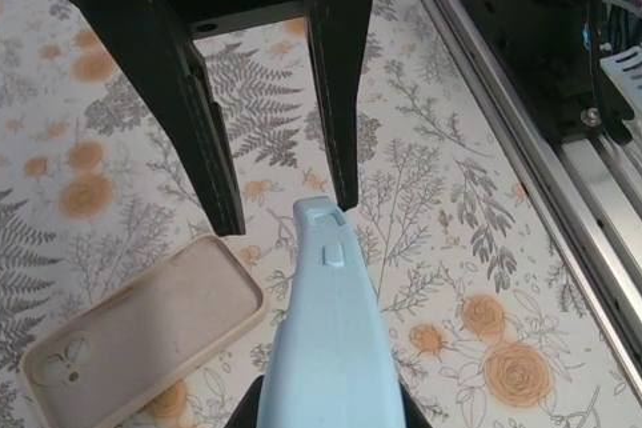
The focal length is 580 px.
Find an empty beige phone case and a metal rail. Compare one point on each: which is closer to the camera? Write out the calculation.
Empty beige phone case: at (143, 336), depth ~ 37.1 cm
Metal rail: at (602, 190), depth ~ 40.9 cm
Comparison: 37.1 < 40.9
Closer to the camera: empty beige phone case
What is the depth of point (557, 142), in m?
0.43
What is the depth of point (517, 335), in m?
0.36
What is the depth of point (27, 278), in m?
0.40
